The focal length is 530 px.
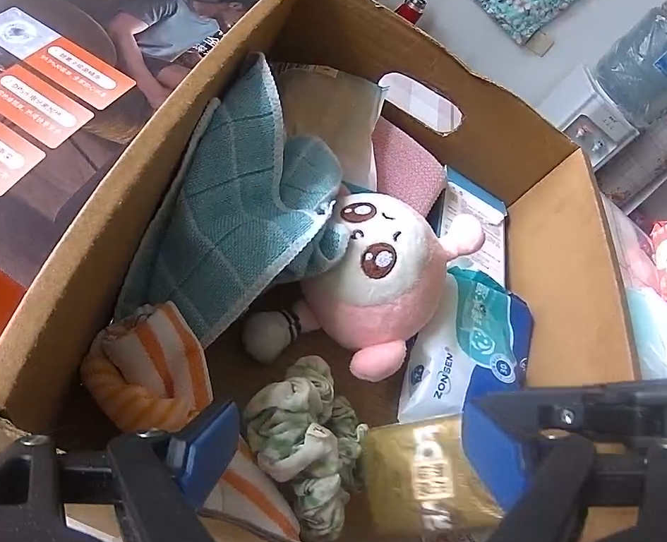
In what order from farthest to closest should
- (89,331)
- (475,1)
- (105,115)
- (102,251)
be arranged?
(475,1) > (105,115) > (89,331) > (102,251)

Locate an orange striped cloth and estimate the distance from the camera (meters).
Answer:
(148, 362), 0.209 meters

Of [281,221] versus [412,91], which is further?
[412,91]

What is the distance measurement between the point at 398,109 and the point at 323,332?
22.7cm

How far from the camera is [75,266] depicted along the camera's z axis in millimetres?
148

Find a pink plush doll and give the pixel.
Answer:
[388, 263]

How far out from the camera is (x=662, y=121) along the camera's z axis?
1712 millimetres

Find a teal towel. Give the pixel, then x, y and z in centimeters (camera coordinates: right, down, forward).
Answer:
(233, 200), at (-5.0, -3.5, 25.8)

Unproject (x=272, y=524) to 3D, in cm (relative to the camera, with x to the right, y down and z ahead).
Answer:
(-2.7, 10.9, 21.0)

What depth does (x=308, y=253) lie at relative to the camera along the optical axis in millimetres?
274

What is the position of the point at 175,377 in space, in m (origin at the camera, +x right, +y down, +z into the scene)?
(-0.068, 0.045, 0.219)

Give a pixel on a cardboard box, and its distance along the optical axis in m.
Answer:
(565, 228), 0.395 m

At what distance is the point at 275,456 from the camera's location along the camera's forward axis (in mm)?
224

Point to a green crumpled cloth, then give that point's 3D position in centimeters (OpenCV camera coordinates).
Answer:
(310,440), at (-1.0, 7.5, 22.7)

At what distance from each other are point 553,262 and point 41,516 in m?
0.395

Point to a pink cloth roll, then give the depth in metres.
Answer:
(406, 164), 0.406 metres

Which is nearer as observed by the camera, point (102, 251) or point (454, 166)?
point (102, 251)

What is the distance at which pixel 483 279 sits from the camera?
0.374 metres

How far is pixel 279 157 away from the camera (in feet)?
0.893

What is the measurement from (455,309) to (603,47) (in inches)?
75.13

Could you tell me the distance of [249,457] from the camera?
0.224m

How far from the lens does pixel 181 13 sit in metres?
0.538

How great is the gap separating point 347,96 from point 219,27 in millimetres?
265
